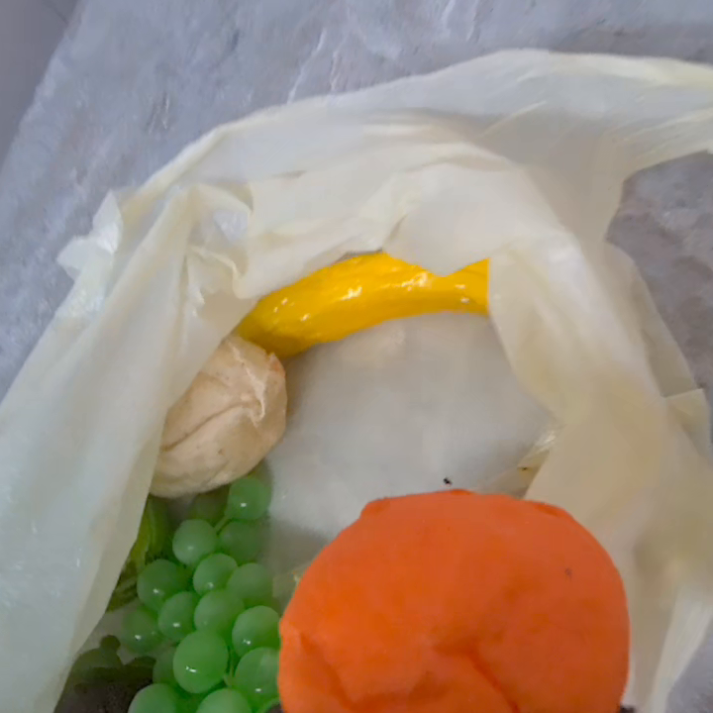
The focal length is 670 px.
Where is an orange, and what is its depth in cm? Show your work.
Pixel: (451, 612)
Edge pixels: (281, 702), (618, 702)
Span in pixels = 618 - 281 = 337 px
Physical span ~ 4.0 cm
Distance = focal length * physical span / span in pixels = 670 * 4.0 / 337 = 8.0 cm
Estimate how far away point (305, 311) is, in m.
0.30
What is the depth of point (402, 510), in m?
0.09
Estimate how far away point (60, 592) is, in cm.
21.2
